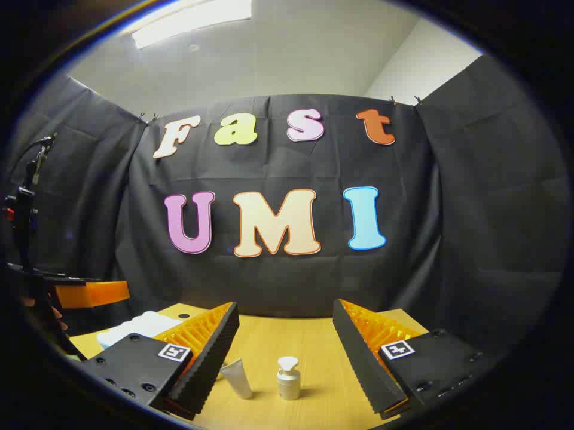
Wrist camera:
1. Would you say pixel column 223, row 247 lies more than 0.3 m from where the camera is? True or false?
true
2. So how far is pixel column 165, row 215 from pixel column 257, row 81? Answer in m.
Estimated: 1.90 m.
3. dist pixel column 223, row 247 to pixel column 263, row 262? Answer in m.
approx 0.19 m
